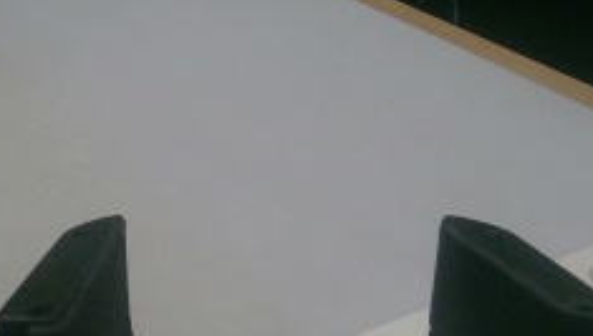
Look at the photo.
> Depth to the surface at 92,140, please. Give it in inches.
The camera is 11.5 in from the surface at 92,140.
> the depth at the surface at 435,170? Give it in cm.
I'd say 33.7 cm.
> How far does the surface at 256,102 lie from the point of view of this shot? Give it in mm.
I'd say 359 mm.
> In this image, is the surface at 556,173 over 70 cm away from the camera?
no
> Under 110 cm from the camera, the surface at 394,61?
yes
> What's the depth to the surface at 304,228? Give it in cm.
Around 27.0 cm.
